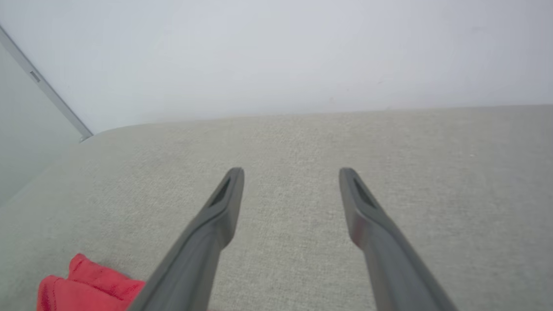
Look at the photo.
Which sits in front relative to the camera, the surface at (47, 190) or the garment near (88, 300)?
the garment near (88, 300)

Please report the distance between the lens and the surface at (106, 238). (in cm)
30.9 cm

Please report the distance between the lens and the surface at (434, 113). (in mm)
350 mm

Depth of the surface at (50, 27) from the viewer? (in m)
0.703 m

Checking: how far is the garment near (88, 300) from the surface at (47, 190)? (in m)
0.367 m

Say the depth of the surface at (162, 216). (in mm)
312 mm

